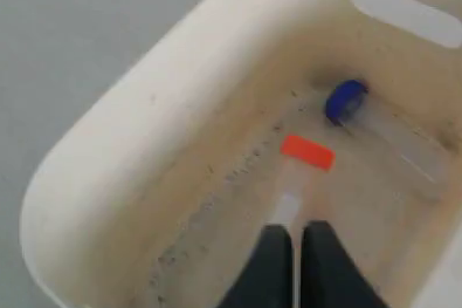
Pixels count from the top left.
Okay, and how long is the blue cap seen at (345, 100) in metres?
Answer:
around 0.036m
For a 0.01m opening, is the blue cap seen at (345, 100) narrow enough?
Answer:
No.
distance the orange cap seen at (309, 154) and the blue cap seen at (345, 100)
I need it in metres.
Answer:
approx 0.047m
